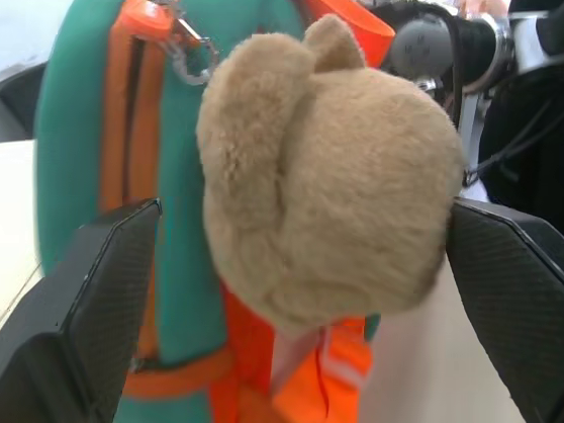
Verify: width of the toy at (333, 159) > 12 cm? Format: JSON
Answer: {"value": false}
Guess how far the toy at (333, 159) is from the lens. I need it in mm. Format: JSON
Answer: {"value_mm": 88}
